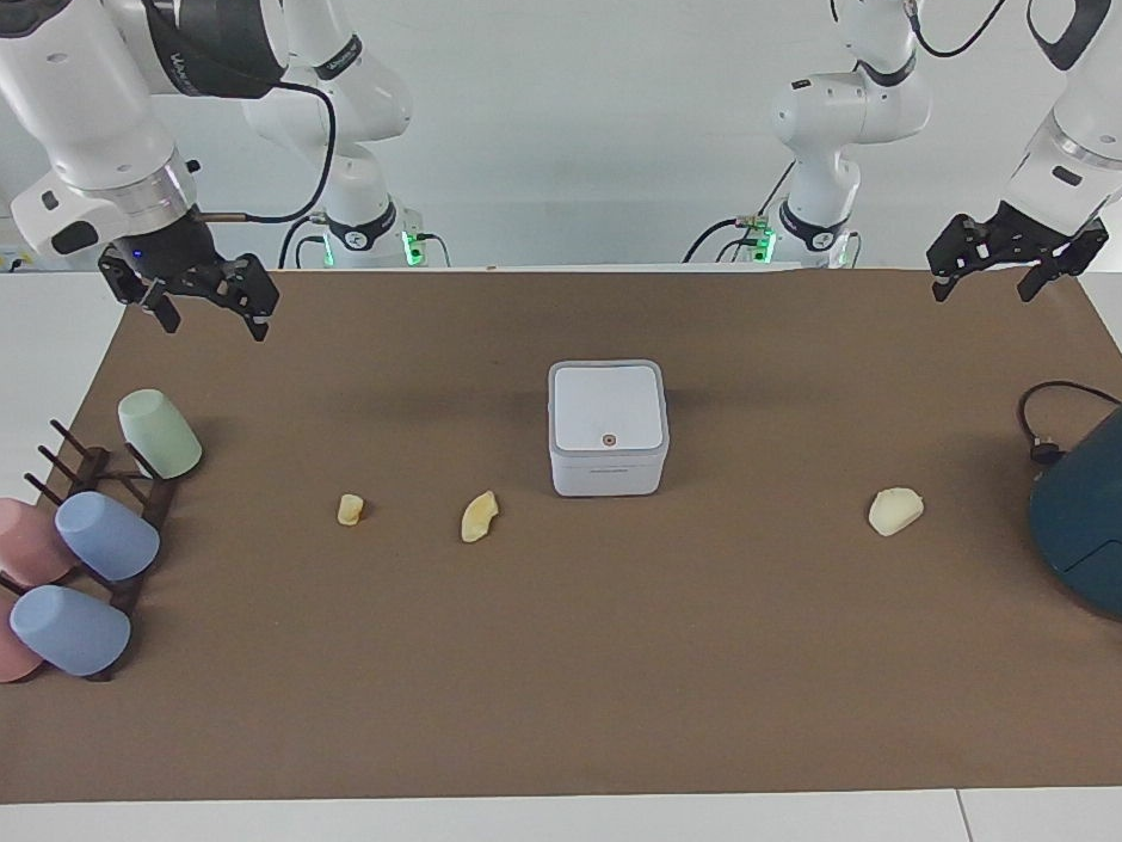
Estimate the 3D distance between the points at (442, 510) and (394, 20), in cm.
109.8
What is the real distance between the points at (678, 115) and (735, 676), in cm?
131.5
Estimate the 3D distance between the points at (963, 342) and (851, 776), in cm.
70.2
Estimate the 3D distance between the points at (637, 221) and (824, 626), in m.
1.326
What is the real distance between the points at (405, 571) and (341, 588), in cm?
7.9
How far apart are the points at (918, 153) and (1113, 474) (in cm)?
126.4
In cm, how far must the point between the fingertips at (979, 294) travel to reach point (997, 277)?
5.5
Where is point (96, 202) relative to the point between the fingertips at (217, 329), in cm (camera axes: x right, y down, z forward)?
0.8, -7.4, -19.7
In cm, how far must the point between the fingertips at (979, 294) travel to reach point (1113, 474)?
26.9
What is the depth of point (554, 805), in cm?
77.4
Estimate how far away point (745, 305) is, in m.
1.208
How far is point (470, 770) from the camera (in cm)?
79.3
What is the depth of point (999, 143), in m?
1.816
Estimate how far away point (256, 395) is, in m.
1.076
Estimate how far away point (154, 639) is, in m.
0.866
